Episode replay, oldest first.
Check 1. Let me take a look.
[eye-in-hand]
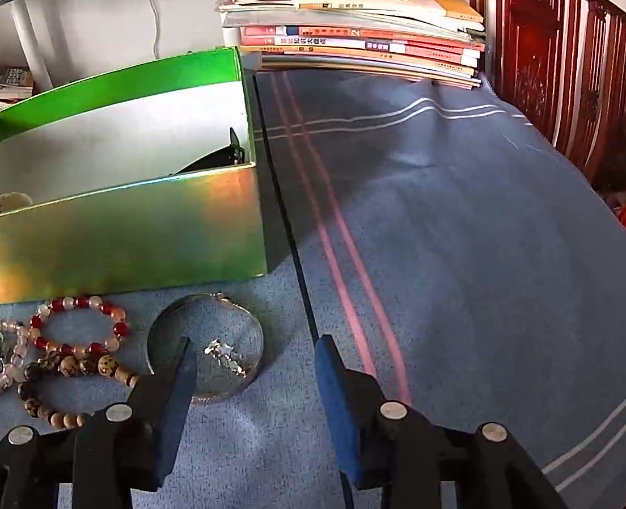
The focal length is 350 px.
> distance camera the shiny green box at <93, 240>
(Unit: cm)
14.4 centimetres
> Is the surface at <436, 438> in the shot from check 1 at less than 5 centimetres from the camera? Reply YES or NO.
NO
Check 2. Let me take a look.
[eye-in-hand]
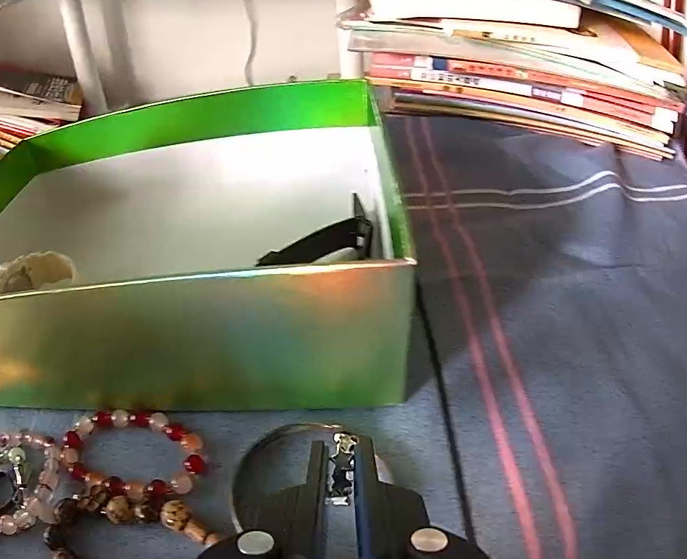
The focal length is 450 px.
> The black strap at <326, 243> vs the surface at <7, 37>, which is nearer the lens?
The black strap at <326, 243>
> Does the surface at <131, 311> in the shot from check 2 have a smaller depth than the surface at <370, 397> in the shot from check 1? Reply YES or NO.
NO
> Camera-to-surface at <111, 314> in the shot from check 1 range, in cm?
16.6 centimetres
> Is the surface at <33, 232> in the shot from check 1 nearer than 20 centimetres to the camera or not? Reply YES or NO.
YES
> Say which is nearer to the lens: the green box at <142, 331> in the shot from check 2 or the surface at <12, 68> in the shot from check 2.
The green box at <142, 331> in the shot from check 2
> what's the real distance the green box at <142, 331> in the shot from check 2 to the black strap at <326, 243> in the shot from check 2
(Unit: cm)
11.4 centimetres
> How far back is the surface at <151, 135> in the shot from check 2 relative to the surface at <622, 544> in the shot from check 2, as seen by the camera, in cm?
17.7 centimetres
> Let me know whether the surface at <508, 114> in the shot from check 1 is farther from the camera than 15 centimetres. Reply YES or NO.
YES
